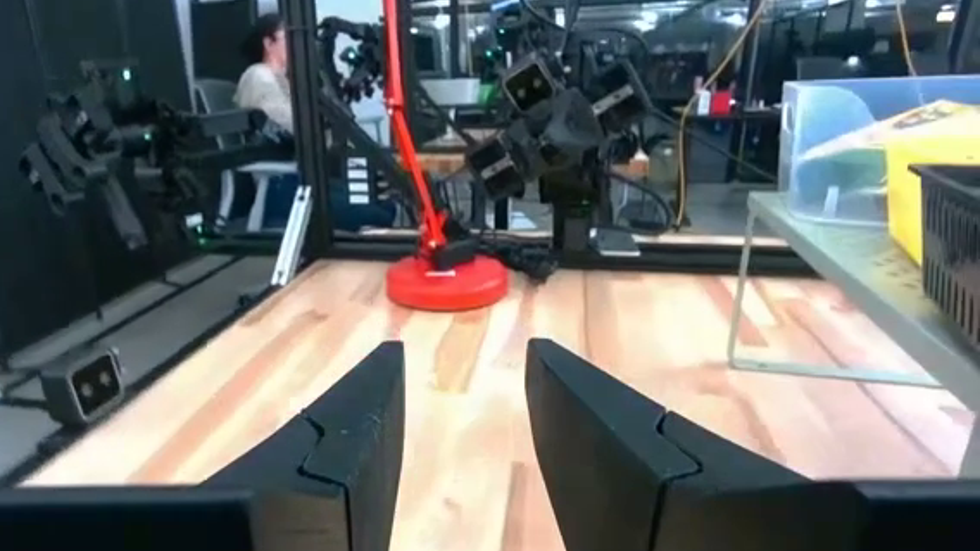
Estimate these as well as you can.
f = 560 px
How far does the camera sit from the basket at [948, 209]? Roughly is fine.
0.20 metres

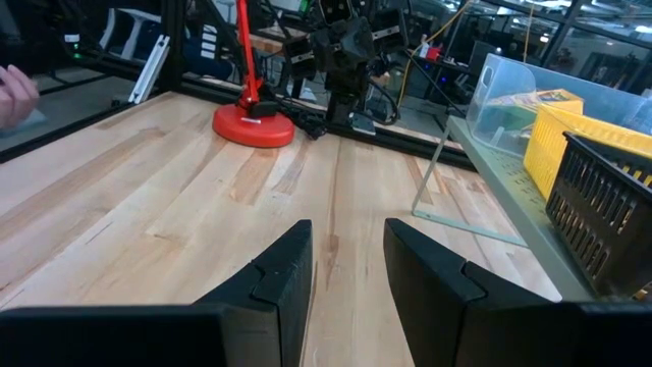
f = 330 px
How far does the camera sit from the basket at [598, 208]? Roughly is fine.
0.17 metres

